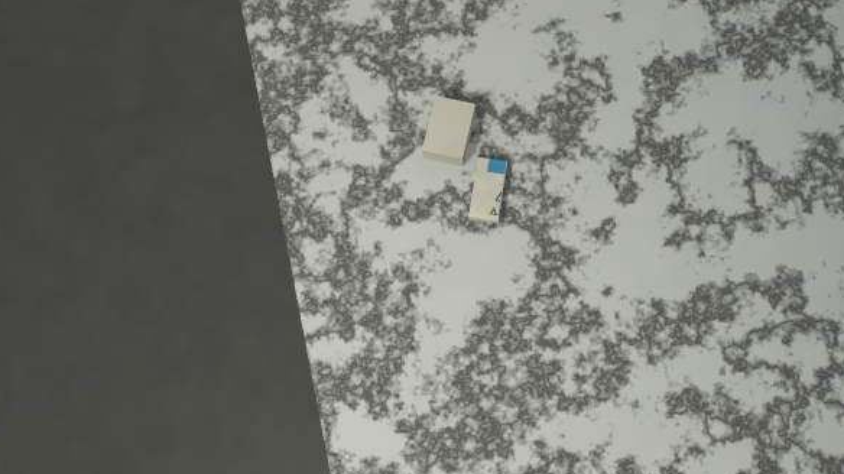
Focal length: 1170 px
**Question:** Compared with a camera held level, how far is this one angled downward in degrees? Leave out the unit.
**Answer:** 77

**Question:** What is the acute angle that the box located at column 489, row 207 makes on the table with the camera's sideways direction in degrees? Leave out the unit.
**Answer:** 81

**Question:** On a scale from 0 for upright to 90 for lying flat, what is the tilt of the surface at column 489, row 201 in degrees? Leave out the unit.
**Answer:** 90

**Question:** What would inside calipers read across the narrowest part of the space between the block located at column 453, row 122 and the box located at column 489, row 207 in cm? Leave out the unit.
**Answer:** 1

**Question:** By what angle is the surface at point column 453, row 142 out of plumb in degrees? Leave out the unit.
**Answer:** 90

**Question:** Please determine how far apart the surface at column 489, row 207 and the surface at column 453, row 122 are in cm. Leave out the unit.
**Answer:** 8

